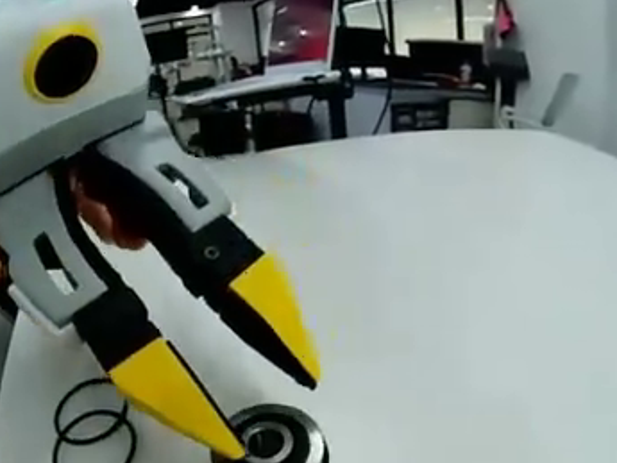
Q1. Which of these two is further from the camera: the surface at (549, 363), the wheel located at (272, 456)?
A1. the surface at (549, 363)

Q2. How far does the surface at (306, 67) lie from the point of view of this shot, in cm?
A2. 64.5 cm

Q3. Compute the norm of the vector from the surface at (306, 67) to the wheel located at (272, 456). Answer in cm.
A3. 65.3 cm

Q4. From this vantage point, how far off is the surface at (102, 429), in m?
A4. 0.138 m

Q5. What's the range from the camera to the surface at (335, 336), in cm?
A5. 19.0 cm

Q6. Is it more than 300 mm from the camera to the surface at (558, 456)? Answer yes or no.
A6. no

